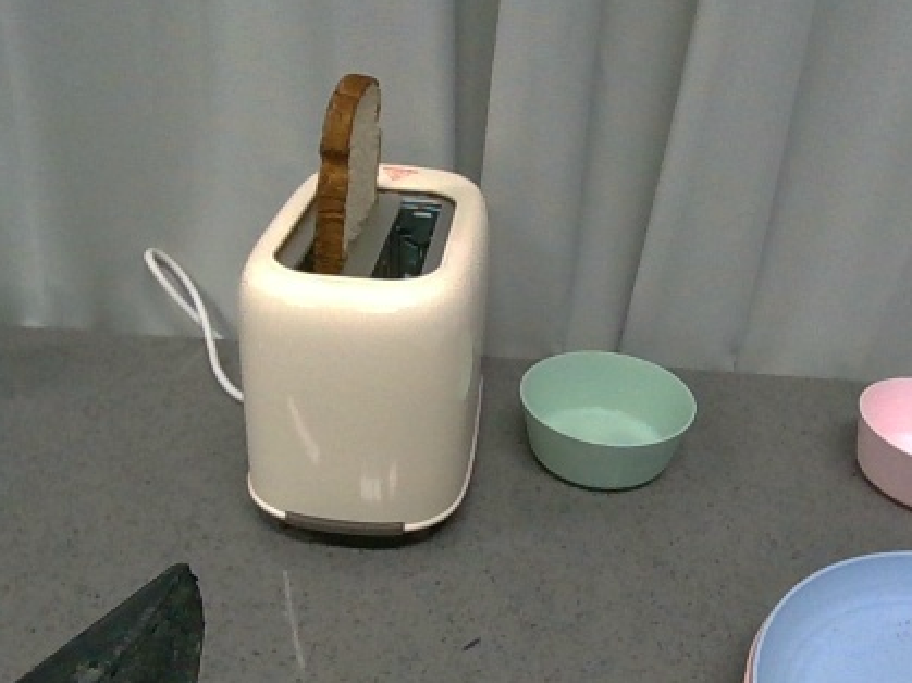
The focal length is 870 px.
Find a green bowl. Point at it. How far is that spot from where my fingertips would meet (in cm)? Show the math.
Where the fingertips would meet: pixel (565, 596), depth ≈ 10.2 cm
Green bowl: pixel (606, 414), depth ≈ 64.4 cm
Ahead = object depth - fingertip depth = 64.4 - 10.2 = 54.2 cm
Right of the fingertips ≈ 8.5 cm
Down from the fingertips ≈ -3.7 cm
Straight-line distance = √(ahead² + right² + down²) = √(54.2² + 8.5² + (-3.7)²) = 55.0 cm
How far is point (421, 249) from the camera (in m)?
0.56
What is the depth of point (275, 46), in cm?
60.8
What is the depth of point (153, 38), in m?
0.61
